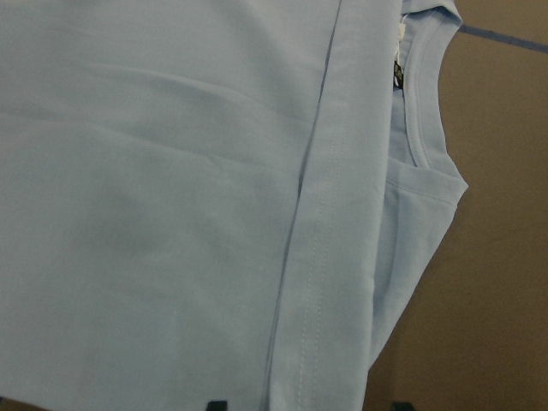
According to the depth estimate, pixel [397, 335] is 193 mm from the camera.
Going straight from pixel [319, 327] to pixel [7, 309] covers 147 mm.
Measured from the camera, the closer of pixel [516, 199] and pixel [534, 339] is pixel [534, 339].
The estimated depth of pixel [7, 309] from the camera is 184 mm.
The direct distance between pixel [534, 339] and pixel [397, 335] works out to 70 mm.
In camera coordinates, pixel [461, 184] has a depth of 239 mm.
